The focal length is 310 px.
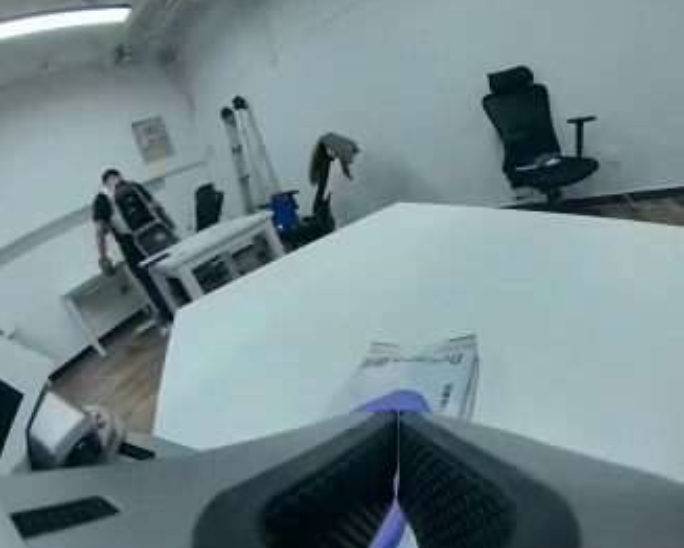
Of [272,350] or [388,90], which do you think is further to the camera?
[388,90]

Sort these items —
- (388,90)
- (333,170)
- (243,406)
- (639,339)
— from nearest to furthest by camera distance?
(639,339)
(243,406)
(388,90)
(333,170)

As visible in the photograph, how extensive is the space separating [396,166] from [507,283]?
2514 mm

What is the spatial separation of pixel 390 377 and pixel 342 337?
12.6cm

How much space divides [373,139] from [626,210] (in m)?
2.110

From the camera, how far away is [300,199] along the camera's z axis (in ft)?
11.384

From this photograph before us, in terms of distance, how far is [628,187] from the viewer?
164.9 cm

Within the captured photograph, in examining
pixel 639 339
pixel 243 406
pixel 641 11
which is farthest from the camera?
pixel 641 11

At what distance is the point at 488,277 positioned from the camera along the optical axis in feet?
1.145

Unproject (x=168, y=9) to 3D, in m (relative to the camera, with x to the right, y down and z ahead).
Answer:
(-1.830, -2.524, 2.423)

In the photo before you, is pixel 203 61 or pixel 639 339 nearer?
pixel 639 339

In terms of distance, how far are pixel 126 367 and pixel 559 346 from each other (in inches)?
116.94

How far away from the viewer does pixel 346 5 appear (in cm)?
211.3

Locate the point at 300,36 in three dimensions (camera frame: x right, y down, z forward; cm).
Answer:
(-45.8, -213.6, 247.3)

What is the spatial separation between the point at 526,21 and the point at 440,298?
7.681 feet

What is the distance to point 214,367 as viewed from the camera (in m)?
0.397

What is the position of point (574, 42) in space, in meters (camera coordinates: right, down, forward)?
(1.460, -1.531, 1.405)

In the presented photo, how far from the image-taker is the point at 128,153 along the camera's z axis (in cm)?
323.7

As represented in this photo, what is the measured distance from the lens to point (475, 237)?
0.460 metres

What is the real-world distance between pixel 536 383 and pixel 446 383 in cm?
6.9

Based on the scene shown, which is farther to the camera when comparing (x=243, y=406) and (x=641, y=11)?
(x=641, y=11)

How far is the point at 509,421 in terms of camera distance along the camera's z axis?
0.182 metres

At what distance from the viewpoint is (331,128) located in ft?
9.184
